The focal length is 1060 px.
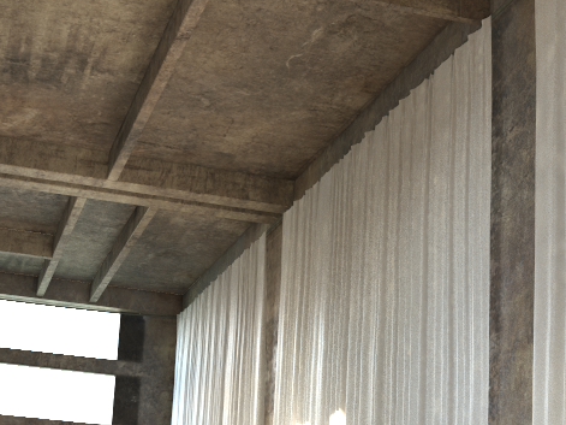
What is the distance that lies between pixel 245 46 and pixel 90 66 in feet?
8.22

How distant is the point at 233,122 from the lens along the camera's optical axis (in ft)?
60.1

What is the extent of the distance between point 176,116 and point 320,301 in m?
3.95

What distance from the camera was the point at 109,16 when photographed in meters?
15.1

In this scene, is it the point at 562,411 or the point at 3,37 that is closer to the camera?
the point at 562,411

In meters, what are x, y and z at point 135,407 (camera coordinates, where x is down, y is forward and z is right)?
(5.20, 27.82, -3.94)

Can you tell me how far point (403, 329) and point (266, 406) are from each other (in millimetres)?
6434

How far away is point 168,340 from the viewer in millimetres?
28718

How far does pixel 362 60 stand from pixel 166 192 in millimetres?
5340

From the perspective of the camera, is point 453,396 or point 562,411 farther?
point 453,396

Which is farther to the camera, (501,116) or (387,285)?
(387,285)

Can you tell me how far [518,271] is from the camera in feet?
40.0

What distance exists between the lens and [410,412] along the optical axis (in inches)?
541

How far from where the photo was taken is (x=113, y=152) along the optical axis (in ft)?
62.6

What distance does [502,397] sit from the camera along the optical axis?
12013 mm

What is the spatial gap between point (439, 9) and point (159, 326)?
1679 centimetres

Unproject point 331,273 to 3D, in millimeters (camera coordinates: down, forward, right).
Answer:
(1009, 17470, 779)

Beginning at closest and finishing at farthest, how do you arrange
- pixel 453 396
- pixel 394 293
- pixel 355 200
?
1. pixel 453 396
2. pixel 394 293
3. pixel 355 200

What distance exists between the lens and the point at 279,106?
17701mm

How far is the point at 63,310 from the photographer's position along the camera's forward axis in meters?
56.2

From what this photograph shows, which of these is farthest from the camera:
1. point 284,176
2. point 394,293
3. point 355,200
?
point 284,176

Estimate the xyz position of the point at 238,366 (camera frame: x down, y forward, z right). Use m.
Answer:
(3.19, 21.84, -0.91)

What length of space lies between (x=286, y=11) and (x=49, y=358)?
15.4 m
